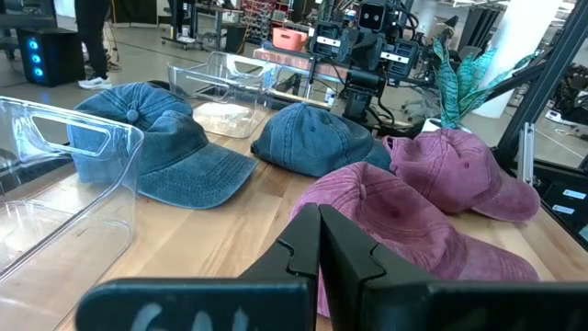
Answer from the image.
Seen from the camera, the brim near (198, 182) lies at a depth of three hundred seventy-four millimetres.
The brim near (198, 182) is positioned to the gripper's left.
